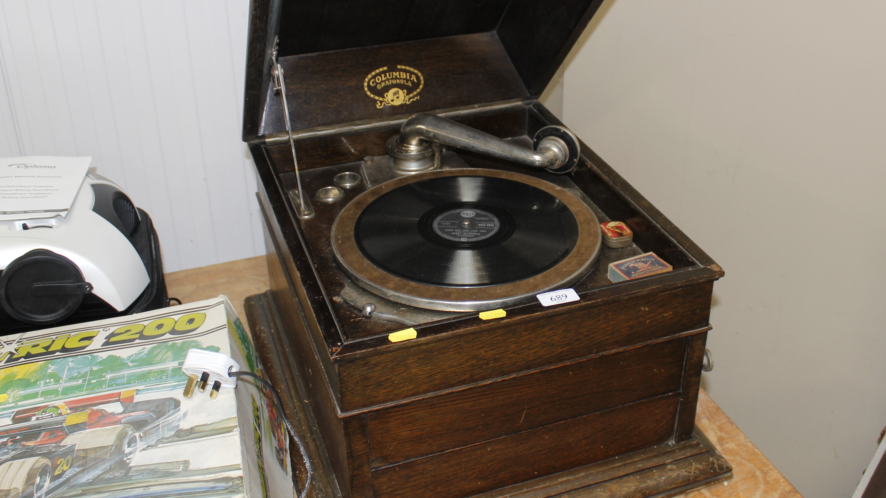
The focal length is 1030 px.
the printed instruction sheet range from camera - 1.16 m
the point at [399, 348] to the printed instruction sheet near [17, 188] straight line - 0.53 m
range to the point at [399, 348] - 0.92 m
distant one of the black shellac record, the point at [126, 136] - The point at [126, 136]
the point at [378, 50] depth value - 1.33 m
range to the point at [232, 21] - 1.42 m
